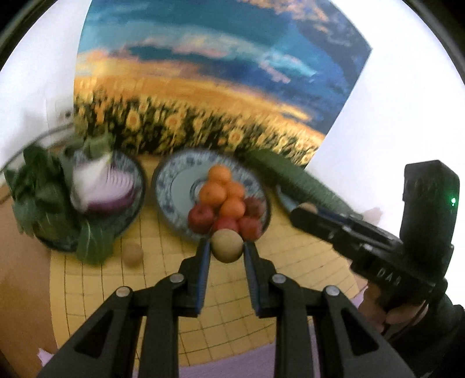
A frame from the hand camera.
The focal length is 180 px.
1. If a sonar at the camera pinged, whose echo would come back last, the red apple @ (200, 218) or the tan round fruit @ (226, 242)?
The red apple.
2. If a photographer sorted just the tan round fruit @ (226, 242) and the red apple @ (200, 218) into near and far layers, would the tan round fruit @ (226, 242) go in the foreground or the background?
The foreground.
